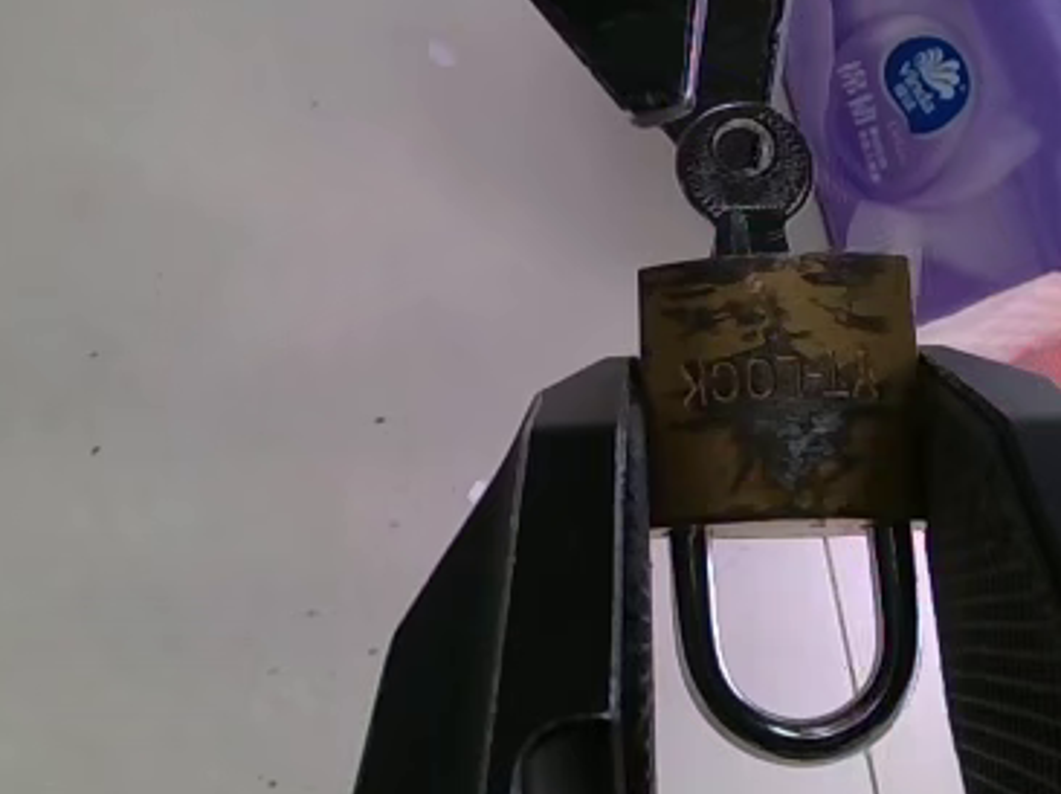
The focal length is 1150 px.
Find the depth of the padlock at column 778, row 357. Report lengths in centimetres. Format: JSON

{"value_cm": 9.5}

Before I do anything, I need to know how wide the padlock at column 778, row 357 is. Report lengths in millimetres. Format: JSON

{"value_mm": 22}

